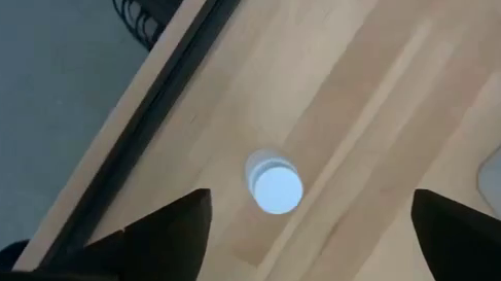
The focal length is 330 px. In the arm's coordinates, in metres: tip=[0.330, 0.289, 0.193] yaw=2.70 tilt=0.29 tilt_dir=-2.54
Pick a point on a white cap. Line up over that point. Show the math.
White cap: pixel (273, 176)
Spot straight below the gripper: (263, 147)
Gap right in the picture ~ 0.001 m
Gap up in the picture ~ -0.014 m
Picture right, in the arm's axes = (cos(yaw), sin(yaw)) = (cos(2.70), sin(2.70)) = (-0.904, 0.427)
Picture up, in the arm's axes = (-sin(yaw), cos(yaw)) = (-0.427, -0.904)
Move = gap right * picture right + gap up * picture up = 0.001 * (-0.904, 0.427) + (-0.014) * (-0.427, -0.904) = (0.005, 0.013) m
Goal = tip + move = (0.330, 0.289) + (0.005, 0.013) = (0.335, 0.302) m
Length of the move = sqrt(0.005**2 + 0.013**2) = 0.014 m
Lined up before moving (within 0.02 m)? 0.014 < 0.02, so yes
